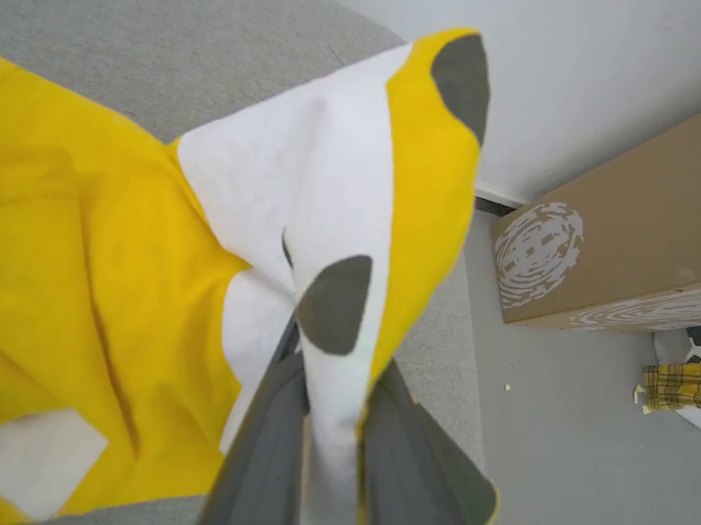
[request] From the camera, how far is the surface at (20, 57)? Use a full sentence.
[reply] Looking through the camera, the surface at (20, 57) is about 18.7 cm away.
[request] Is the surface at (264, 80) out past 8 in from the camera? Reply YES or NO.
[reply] YES
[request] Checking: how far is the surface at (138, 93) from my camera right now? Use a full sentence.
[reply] The surface at (138, 93) appears at a camera distance of 21.1 cm.
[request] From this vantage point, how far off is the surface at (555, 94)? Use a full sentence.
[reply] The depth of the surface at (555, 94) is 52.1 cm.
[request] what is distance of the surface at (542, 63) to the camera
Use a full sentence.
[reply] Seen from the camera, the surface at (542, 63) lies at a depth of 48.1 cm.
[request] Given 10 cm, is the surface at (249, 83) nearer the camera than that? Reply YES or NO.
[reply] NO
